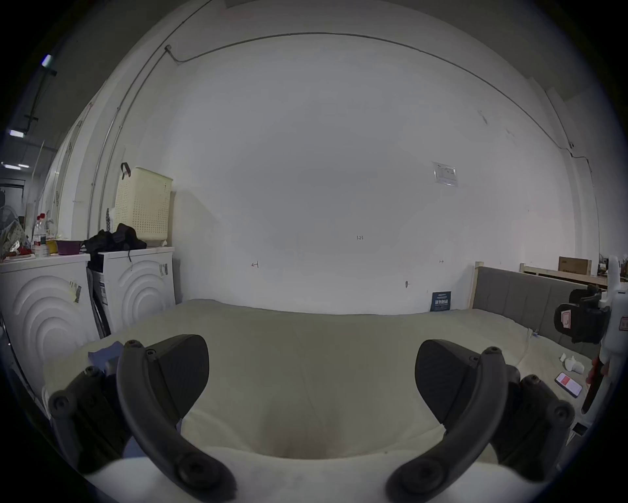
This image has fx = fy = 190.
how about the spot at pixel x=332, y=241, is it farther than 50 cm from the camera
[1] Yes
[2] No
1
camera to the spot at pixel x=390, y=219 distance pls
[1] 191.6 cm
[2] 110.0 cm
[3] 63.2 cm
2
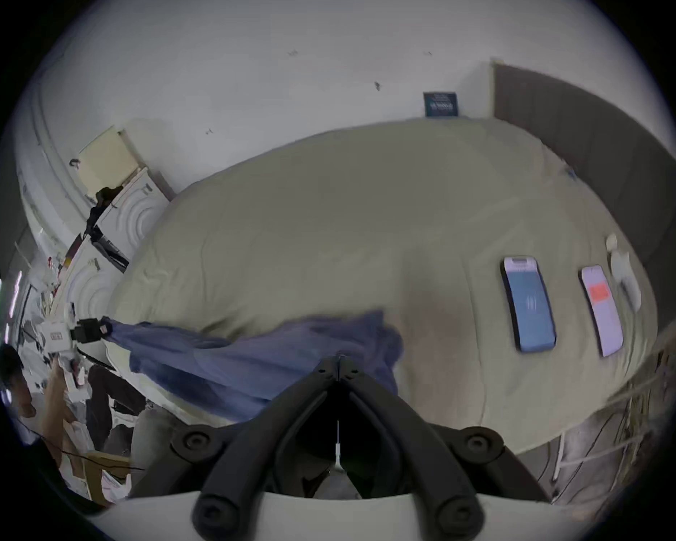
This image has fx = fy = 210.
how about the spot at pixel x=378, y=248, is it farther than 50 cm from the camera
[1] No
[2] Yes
1
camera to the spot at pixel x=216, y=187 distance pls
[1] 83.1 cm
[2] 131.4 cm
1
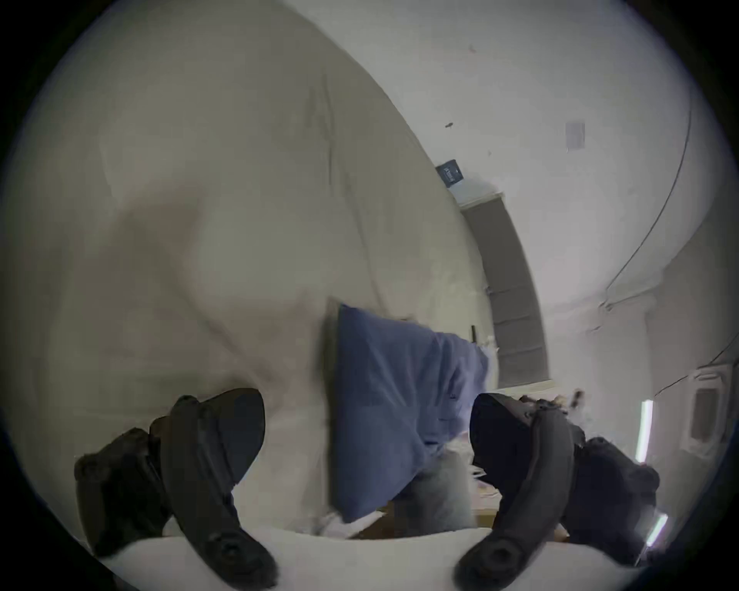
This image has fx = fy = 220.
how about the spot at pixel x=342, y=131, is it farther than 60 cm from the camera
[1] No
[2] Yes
1
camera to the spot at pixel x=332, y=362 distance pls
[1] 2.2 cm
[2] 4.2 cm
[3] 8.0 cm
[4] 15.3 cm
4
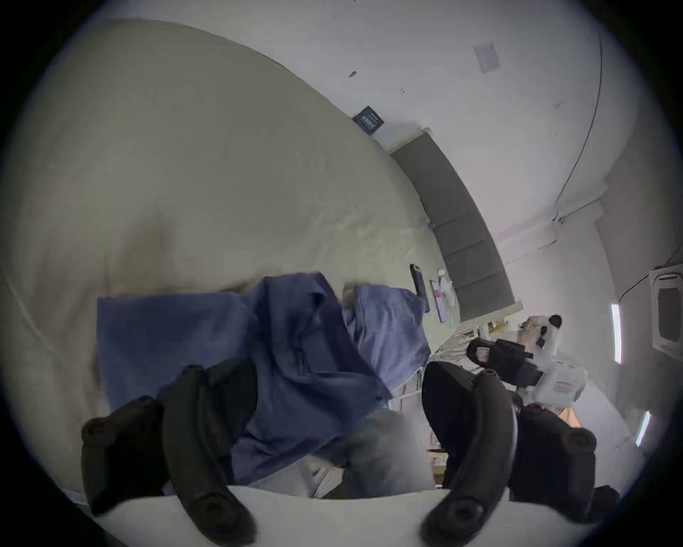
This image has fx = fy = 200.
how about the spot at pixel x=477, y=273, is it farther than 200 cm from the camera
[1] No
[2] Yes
1
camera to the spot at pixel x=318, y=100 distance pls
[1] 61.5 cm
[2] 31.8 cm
1
